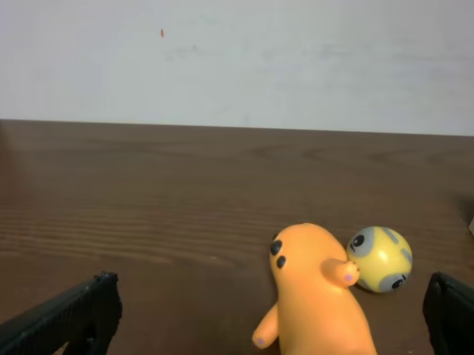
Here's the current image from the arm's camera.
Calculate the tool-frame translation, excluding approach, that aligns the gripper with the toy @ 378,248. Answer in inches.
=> Shift 3.9 inches right and 4.2 inches down.
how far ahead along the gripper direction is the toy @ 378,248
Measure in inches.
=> Approx. 6.1 inches.
